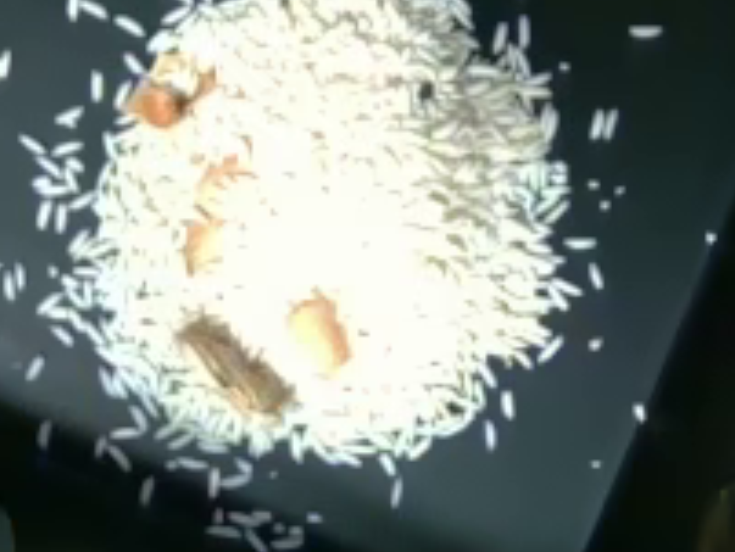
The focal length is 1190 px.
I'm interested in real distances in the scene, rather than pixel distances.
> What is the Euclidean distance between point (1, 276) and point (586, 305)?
That's roughly 12.5 centimeters.
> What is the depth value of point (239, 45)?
Its depth is about 24.3 centimeters.
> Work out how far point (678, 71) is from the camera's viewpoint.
Roughly 24.9 centimeters.
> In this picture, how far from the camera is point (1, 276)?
Somewhere near 25.4 centimeters.
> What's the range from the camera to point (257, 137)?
That's 24.3 centimeters.
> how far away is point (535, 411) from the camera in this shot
It's roughly 25.9 centimeters from the lens.
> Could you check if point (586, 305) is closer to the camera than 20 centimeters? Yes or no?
no
